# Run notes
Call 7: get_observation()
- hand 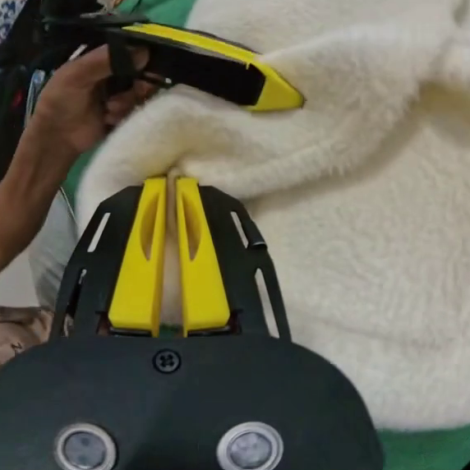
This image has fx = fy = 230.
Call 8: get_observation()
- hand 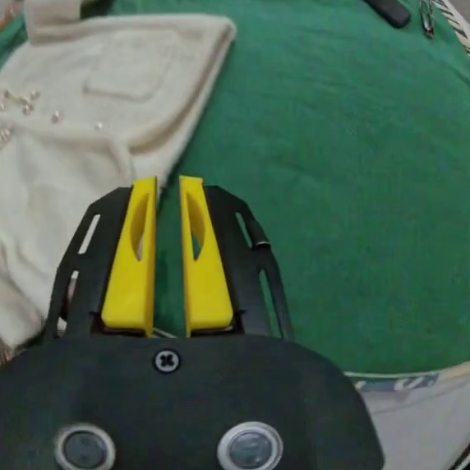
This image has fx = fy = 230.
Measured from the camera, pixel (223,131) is 0.288 meters away.
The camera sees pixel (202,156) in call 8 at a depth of 0.289 meters.
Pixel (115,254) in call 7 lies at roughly 0.074 meters from the camera.
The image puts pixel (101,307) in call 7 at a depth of 0.061 meters.
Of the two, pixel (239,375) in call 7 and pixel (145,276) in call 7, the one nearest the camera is pixel (239,375) in call 7.
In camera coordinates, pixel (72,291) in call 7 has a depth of 0.062 meters.
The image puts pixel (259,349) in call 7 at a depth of 0.057 meters.
